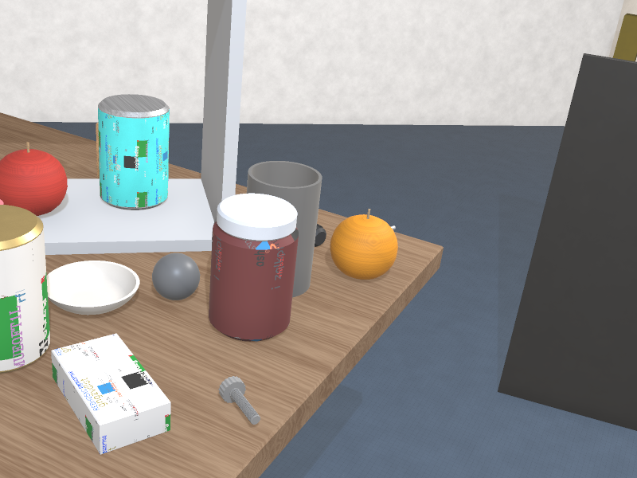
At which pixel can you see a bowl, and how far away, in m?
(91, 287), 0.687 m

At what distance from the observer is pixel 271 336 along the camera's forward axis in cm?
64.1

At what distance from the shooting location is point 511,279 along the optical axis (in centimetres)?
234.9

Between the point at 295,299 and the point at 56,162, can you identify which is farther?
the point at 56,162

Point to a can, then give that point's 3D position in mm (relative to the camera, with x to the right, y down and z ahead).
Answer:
(133, 150), at (-193, -92, 789)

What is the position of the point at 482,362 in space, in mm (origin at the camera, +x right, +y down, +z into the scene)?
(417, 312, 1919)

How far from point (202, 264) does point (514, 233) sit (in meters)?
2.080

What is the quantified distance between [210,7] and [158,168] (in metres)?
0.181

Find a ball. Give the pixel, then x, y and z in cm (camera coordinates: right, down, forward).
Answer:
(176,276), at (-12.5, 3.3, 66.4)

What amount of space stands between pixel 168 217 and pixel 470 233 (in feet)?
6.380

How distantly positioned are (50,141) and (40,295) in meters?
0.510

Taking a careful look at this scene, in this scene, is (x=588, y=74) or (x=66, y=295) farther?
(x=588, y=74)

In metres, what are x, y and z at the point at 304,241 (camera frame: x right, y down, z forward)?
(-0.013, 0.003, 0.695)

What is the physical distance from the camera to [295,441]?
158.0 centimetres

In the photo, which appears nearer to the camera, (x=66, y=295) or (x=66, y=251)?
(x=66, y=295)

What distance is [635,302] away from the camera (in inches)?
63.48

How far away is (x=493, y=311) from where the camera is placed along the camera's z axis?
2159 mm

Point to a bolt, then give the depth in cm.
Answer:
(236, 395), 55.6 cm

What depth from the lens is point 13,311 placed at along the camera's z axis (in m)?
0.549

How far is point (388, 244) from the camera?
734 mm

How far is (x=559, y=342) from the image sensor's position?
170.5 centimetres
